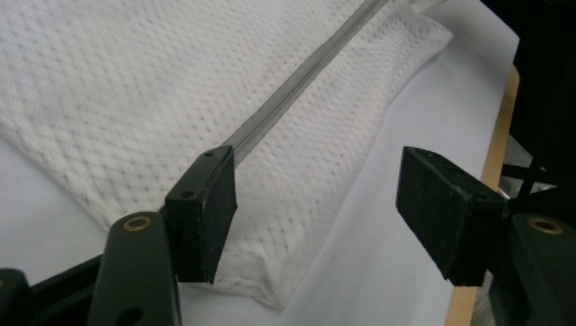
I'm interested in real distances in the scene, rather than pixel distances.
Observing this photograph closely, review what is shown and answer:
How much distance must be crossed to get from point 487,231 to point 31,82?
18.2 centimetres

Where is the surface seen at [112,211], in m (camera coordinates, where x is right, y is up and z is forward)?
(-0.074, -0.021, 0.124)

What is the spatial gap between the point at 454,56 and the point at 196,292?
0.299 metres

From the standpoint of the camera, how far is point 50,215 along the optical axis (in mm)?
116

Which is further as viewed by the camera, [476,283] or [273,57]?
[273,57]

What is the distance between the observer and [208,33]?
0.180 m

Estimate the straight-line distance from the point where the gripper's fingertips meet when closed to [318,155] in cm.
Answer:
6.0

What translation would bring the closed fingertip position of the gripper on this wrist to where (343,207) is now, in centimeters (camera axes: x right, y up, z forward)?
(2.2, -1.9, 5.7)

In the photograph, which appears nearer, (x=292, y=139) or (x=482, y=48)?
(x=292, y=139)

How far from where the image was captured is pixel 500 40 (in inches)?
13.07

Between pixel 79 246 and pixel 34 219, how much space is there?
2.0 cm

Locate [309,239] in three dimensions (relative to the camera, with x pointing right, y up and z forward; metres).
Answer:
(0.012, -0.040, 0.152)

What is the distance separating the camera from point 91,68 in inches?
5.64

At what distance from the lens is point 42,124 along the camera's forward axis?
12.7 cm

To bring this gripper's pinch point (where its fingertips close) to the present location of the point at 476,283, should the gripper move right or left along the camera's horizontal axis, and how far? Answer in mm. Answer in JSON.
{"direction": "right", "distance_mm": 38}

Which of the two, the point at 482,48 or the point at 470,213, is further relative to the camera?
the point at 482,48

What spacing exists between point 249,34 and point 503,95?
0.849ft

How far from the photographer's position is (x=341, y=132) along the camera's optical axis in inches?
7.28

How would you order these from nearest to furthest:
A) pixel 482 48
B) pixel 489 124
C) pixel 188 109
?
1. pixel 188 109
2. pixel 489 124
3. pixel 482 48

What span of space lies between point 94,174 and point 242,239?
7.1 centimetres

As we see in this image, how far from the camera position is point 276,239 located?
0.470ft

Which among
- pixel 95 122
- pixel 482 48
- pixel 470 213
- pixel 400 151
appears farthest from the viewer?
pixel 482 48

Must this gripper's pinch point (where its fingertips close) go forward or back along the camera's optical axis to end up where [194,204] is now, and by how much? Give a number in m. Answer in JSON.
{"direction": "back", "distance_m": 0.043}

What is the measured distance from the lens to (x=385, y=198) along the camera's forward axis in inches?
7.24

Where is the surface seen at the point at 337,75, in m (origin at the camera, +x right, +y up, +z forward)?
(0.036, 0.062, 0.208)

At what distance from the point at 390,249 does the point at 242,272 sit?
0.089 m

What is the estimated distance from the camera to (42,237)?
11.2 cm
